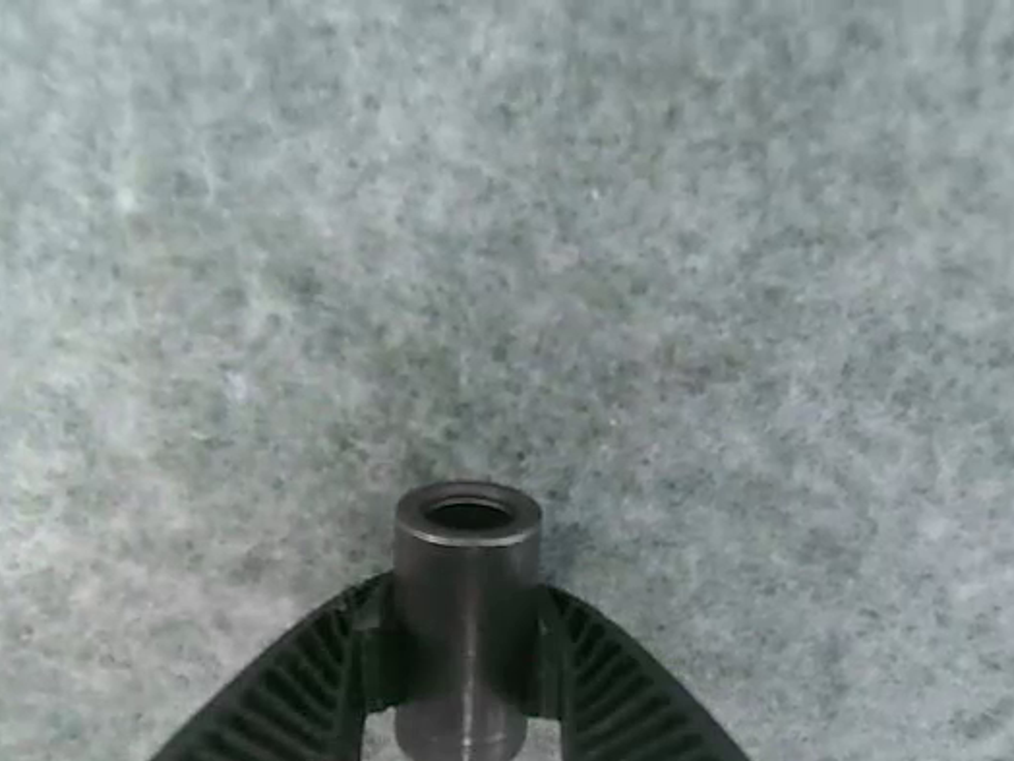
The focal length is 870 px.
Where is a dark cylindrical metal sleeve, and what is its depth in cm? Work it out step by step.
Position in the image: (465, 589)
Edges: (403, 627), (535, 631)
Span in the image = sqrt((535 - 403)^2 + (631 - 627)^2) = 132 px
Real span ≈ 1.7 cm
Distance = focal length * real span / span in the image = 870 * 1.7 / 132 = 11.2 cm
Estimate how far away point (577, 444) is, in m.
0.12
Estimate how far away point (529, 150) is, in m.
0.11
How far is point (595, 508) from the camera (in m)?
0.12
